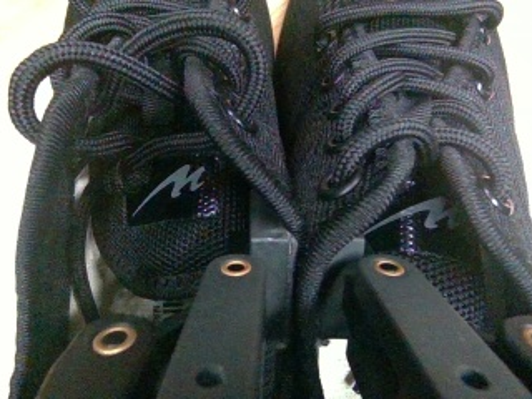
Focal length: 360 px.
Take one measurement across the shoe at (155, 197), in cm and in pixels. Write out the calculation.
Actual size ≈ 6.2 cm
Edge pixels: (25, 198), (289, 196)
Size in the image = sqrt((289 - 25)^2 + (198 - 196)^2) = 264 px
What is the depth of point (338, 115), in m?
0.094
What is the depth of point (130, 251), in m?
0.098
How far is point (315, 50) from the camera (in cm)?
12.1
